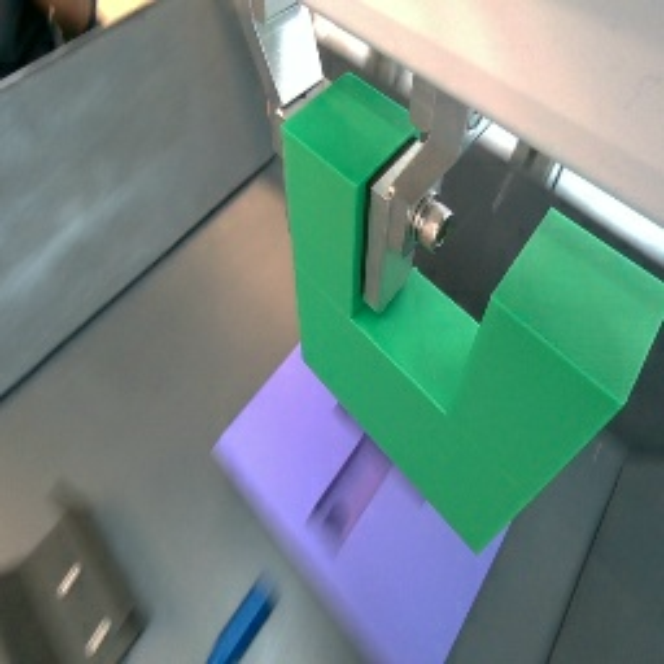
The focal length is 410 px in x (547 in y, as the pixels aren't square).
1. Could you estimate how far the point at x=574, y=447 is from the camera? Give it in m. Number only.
0.10
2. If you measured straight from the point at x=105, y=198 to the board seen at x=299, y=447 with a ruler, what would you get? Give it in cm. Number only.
35
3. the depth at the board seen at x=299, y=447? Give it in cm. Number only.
37
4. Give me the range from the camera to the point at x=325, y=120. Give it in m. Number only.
0.12
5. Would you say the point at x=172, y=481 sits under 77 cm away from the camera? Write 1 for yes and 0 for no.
1
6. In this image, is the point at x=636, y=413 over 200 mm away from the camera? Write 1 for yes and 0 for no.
1
